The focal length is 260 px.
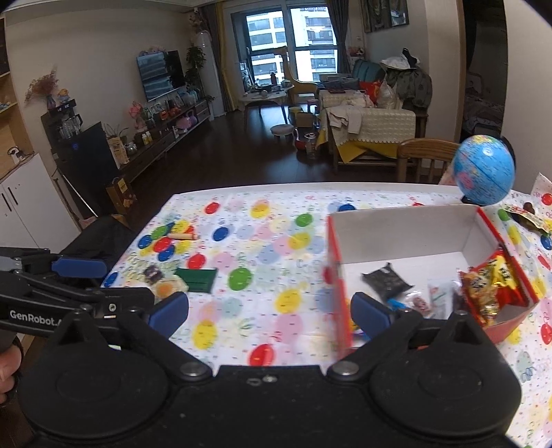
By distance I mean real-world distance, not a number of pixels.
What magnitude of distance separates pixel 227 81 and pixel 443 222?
193.18 inches

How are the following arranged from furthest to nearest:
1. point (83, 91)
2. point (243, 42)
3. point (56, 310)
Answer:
point (243, 42) → point (83, 91) → point (56, 310)

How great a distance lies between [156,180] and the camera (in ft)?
8.606

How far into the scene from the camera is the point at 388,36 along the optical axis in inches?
80.69

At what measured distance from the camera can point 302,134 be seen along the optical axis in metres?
2.708

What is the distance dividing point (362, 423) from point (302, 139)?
2.735 metres

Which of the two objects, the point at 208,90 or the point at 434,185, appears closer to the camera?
the point at 434,185

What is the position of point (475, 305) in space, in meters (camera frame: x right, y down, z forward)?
(0.260, 0.090, 0.241)

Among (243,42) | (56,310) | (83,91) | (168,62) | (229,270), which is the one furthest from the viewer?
(243,42)

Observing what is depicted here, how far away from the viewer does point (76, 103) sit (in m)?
1.794

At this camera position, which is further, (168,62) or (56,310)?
(168,62)

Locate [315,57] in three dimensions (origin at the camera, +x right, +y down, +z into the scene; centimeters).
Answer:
(82.6, -326.4, 386.1)

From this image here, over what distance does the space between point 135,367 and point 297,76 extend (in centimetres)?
507.8

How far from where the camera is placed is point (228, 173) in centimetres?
245.8

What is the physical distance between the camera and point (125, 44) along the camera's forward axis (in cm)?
222.0

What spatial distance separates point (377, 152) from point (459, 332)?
6.949 feet

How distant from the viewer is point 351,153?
6.445ft

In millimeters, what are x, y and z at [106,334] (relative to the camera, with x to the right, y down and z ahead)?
(-58, 35, 72)

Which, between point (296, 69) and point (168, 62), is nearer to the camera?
point (168, 62)

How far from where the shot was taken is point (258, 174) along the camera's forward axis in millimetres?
2360

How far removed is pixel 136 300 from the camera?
16.7 centimetres

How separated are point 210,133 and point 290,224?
11.782ft

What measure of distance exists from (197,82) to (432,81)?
3765 mm
